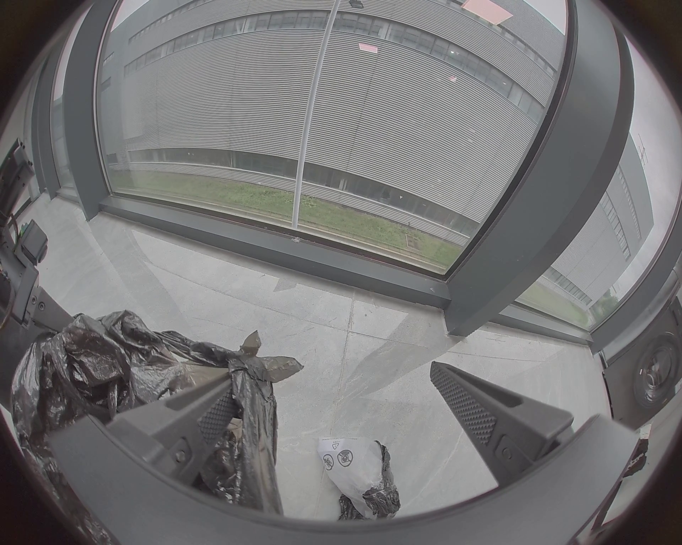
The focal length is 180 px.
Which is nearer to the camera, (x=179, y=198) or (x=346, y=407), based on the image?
(x=346, y=407)

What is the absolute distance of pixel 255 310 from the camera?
13.62 inches

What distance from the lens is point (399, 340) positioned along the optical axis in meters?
0.364

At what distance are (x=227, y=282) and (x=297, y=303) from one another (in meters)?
0.170

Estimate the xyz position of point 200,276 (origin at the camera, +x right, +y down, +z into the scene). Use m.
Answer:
(-0.324, 0.007, 0.364)

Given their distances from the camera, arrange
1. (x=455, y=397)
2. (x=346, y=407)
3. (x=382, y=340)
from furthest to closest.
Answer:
(x=382, y=340)
(x=346, y=407)
(x=455, y=397)

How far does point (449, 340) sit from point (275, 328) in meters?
0.388

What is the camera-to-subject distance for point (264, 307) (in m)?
0.355

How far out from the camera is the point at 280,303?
1.213 ft

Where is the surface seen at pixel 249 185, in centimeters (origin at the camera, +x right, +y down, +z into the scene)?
(-22.0, -21.5, 39.7)

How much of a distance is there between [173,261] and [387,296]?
1.808 ft

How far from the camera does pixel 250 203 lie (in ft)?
1.410

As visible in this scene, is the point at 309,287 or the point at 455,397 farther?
the point at 309,287

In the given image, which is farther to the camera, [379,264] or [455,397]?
[379,264]

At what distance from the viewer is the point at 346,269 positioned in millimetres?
414

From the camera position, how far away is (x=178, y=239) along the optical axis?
1.357 feet

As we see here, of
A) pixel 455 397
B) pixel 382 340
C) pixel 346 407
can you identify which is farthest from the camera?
pixel 382 340

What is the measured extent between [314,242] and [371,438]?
1.388ft

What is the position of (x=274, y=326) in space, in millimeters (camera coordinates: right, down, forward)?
(-126, 102, 333)

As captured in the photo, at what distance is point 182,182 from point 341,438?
2.330 feet

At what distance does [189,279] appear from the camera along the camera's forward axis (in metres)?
0.351

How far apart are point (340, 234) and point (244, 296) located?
0.269 m

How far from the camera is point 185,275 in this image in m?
0.356
